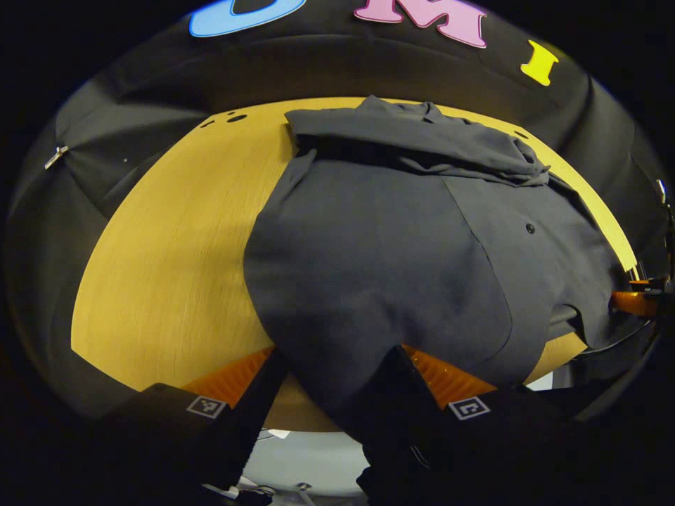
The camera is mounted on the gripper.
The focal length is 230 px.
The range from the camera to the yellow wooden counter near <172, 267> is seventeen centimetres.
From the point at <424, 143> to the yellow wooden counter near <172, 267> it is thirty centimetres.
Of the dark grey button-front shirt near <376, 246> and the point at <219, 391>, the one with the larger depth is the dark grey button-front shirt near <376, 246>.
